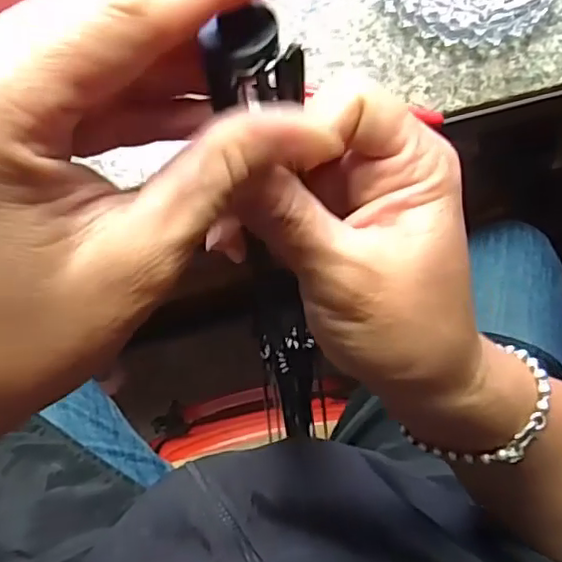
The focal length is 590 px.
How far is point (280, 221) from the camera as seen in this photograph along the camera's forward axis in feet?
0.545

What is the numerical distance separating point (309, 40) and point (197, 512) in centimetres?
32.7

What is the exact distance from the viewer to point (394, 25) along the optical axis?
400mm

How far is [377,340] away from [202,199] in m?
0.078

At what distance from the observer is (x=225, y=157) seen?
130mm

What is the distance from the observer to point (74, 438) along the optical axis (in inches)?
18.89

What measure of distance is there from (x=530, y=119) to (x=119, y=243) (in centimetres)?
111.4

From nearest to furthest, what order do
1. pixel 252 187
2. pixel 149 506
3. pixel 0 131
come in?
pixel 0 131, pixel 252 187, pixel 149 506

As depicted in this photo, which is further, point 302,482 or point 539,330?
point 539,330

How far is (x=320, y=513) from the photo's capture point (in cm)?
35.3

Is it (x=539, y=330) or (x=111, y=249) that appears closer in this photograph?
(x=111, y=249)

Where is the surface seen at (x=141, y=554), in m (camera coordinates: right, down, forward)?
(-0.096, 0.183, 0.413)

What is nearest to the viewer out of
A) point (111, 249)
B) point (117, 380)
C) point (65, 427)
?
point (111, 249)

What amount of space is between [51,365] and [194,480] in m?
0.324

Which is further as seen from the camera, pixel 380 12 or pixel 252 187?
pixel 380 12

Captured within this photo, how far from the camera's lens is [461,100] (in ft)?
1.284

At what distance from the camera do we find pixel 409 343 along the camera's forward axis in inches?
7.12

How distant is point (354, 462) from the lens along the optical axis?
360mm

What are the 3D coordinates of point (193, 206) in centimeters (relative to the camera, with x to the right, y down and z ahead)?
(-2.0, -1.7, 12.8)

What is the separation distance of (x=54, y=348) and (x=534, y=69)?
38.7cm

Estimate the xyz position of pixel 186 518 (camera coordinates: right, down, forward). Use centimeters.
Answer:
(-6.4, 15.6, 40.5)

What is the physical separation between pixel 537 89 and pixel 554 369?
240 millimetres

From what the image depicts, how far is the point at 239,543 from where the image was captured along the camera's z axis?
14.70 inches
